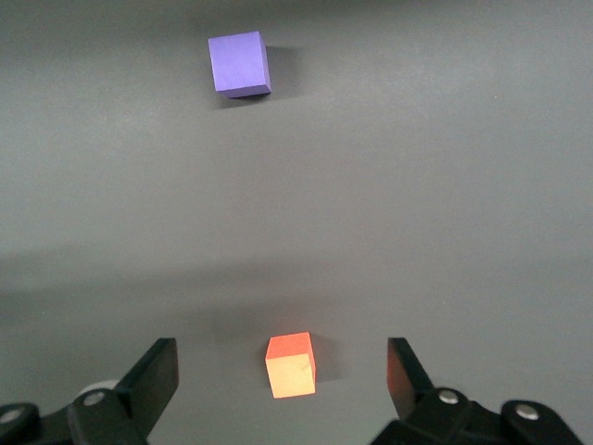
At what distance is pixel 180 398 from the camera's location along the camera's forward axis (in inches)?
22.78

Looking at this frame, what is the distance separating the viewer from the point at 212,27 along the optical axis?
0.468 m

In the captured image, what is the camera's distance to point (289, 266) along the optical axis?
527 mm

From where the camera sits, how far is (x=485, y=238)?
0.507m

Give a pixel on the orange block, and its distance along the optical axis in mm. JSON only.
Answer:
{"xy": [291, 365], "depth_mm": 494}

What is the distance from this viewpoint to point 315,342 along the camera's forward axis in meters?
0.550

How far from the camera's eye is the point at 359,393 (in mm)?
564

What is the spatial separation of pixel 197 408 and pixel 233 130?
17.53 inches

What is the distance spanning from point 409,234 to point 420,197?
0.055 meters

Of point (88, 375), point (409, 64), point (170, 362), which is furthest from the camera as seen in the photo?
point (88, 375)

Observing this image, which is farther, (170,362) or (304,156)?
(304,156)

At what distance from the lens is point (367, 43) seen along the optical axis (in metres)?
0.464

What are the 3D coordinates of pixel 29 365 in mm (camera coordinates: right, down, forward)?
(-438, 230, 577)

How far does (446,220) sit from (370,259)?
12.0cm

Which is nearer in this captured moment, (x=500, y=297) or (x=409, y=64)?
(x=409, y=64)

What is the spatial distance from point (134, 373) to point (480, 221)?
19.48 inches

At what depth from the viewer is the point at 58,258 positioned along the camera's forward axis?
0.539 meters

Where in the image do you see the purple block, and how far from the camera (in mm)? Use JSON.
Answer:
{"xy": [239, 64], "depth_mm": 421}

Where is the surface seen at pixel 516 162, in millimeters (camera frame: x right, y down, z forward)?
(297, -84, 485)
